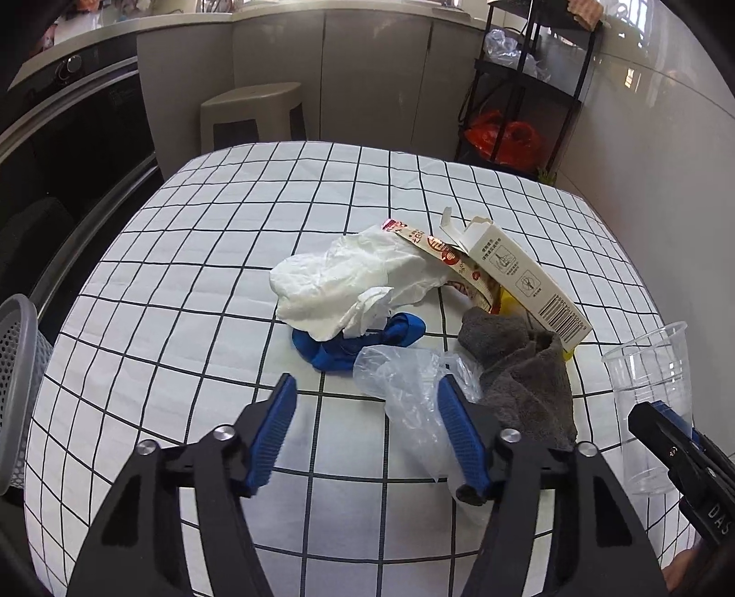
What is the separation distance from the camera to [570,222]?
0.306 metres

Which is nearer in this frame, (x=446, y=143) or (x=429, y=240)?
(x=429, y=240)

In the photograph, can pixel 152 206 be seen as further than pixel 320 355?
Yes

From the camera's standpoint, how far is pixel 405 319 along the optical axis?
0.148m

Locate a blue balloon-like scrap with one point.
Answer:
(359, 342)

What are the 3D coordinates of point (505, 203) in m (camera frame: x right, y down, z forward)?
(0.171, -0.129, 0.303)

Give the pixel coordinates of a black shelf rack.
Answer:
(532, 87)

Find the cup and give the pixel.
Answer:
[653,391]

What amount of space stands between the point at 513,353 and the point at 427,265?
79 millimetres

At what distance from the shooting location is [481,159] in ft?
2.099

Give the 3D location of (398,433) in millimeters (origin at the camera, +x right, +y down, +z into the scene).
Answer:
(17, 69, 141)

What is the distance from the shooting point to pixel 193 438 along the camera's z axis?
12.5cm

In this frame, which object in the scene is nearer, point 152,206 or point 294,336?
point 294,336

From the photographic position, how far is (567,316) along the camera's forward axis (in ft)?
0.467

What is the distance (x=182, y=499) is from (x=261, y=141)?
0.805 metres

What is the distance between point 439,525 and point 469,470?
0.243 ft

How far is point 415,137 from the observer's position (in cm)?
89.2

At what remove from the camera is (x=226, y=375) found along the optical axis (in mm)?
152

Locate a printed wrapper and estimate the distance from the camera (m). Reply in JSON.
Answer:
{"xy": [455, 262], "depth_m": 0.166}

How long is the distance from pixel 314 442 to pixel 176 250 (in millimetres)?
209

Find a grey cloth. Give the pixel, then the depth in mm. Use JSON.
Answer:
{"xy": [524, 372], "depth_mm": 116}

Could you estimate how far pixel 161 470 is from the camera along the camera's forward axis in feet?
0.173

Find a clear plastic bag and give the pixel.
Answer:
[409, 391]
